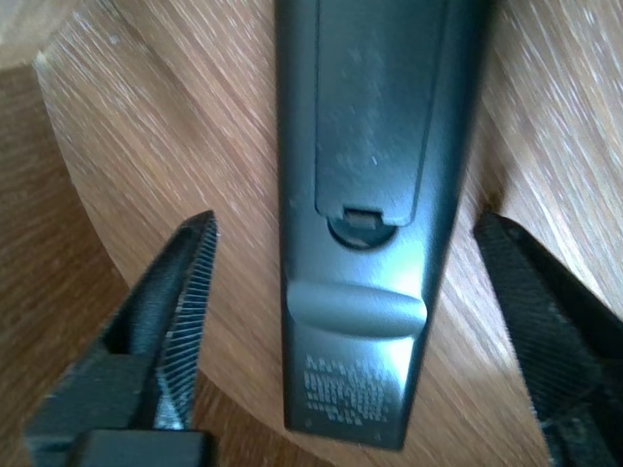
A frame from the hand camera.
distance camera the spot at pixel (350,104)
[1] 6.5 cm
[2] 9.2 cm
[2] 9.2 cm
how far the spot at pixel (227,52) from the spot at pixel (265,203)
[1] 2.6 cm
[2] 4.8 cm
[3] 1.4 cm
[2] 4.8 cm
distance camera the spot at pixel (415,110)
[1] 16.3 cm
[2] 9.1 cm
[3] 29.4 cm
[2] 9.1 cm
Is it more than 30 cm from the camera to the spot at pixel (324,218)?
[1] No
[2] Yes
[1] No
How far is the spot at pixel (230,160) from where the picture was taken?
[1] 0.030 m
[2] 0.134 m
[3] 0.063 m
[2] 0.134 m
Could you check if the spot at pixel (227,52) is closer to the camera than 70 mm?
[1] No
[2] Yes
[1] No
